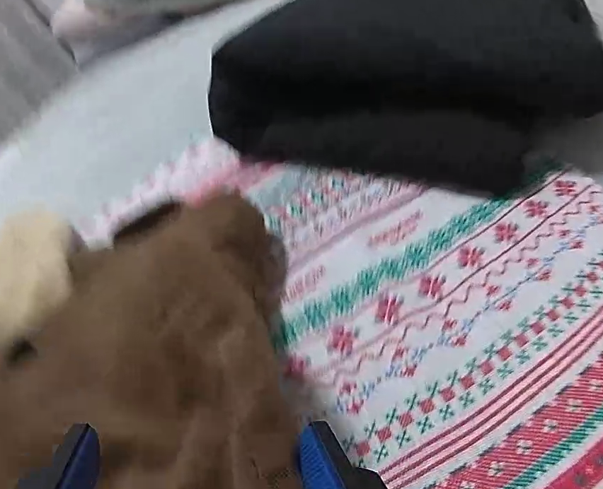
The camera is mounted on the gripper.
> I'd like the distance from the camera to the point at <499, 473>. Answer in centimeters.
around 14.9 cm
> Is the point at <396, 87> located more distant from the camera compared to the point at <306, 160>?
no
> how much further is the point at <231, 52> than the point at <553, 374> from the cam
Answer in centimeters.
around 16.2 cm
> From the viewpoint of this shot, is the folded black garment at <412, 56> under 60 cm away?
yes
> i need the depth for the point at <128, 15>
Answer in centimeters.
around 126.4 cm
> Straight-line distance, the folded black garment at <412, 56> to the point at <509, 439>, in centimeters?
around 23.4 cm
